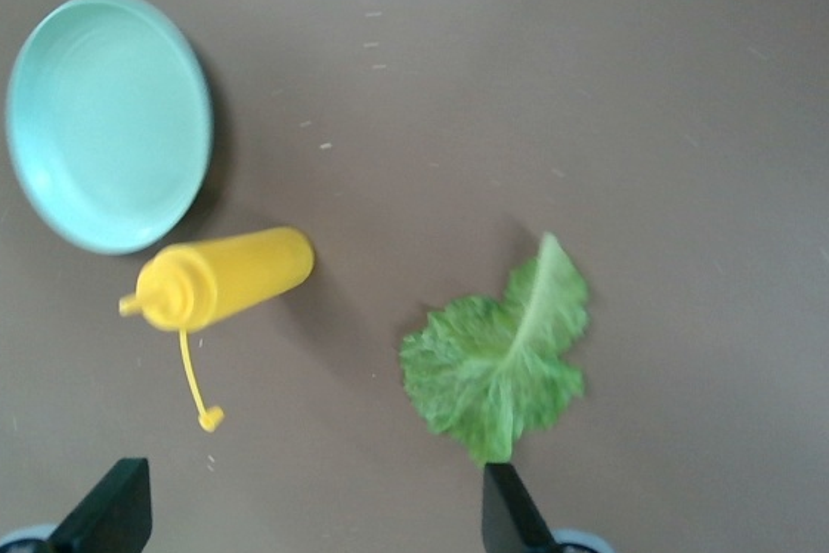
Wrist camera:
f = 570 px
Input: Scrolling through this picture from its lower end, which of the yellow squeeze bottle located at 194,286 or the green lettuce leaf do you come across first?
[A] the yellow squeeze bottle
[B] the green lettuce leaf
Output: B
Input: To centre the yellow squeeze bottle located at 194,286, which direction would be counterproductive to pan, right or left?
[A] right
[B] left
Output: A
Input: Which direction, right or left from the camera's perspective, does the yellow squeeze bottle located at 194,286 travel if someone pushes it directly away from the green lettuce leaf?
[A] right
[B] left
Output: B
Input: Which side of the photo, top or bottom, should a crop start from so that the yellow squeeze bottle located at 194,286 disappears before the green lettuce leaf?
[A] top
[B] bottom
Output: A
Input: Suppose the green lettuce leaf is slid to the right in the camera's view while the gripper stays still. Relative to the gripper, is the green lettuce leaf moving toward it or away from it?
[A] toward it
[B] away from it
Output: B
